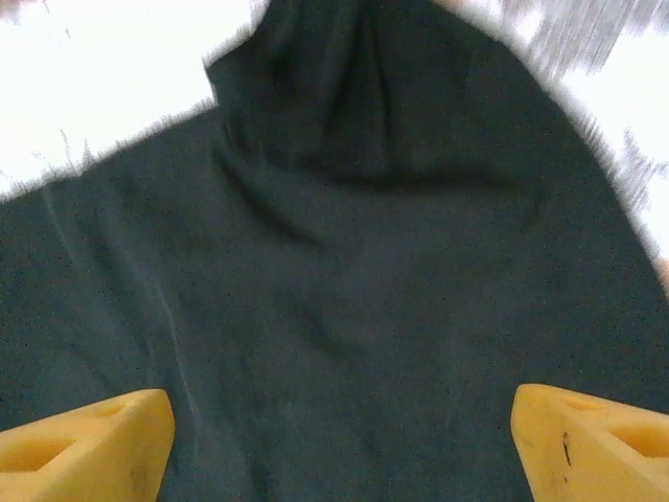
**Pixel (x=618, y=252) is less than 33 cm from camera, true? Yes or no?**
Yes

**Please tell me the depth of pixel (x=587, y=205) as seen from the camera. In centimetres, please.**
Roughly 24.0 cm.

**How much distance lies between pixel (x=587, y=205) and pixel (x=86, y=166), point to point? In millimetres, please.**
About 368 mm apart.

